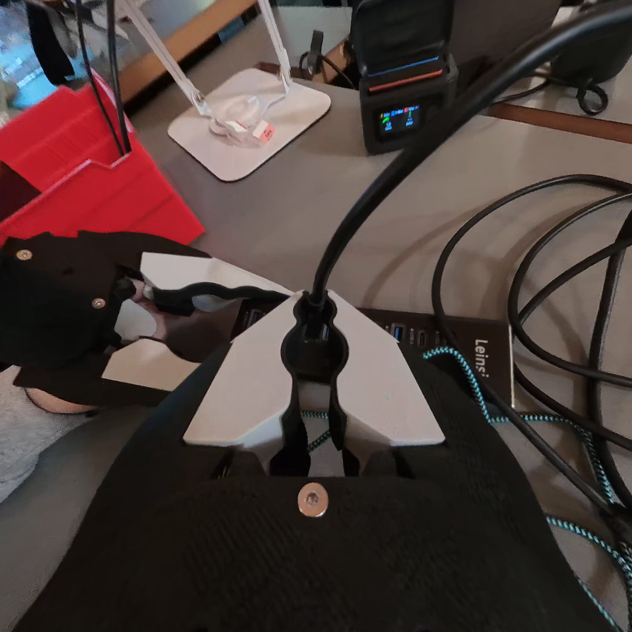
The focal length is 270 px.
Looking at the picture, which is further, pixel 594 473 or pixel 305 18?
pixel 305 18

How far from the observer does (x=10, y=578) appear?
17.9 cm

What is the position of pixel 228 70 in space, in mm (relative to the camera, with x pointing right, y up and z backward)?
(-146, 411, -444)

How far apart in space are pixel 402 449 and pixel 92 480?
0.801 feet

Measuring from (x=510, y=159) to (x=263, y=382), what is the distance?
26.7 centimetres

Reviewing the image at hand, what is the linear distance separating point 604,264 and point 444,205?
0.11 metres

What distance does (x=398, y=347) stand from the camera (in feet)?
0.31

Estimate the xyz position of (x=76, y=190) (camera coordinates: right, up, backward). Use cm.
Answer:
(-17.0, 8.9, -18.8)

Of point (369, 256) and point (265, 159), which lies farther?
point (265, 159)

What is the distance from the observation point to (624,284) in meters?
0.16

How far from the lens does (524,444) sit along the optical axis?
13.9 centimetres

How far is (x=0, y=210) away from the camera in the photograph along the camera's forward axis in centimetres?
24.4

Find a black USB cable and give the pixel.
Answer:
(392, 171)

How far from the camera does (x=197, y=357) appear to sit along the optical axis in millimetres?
217

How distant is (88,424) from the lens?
0.22 meters

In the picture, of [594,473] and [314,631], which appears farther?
[594,473]

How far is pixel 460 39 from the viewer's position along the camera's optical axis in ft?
0.96

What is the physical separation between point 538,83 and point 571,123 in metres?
0.06
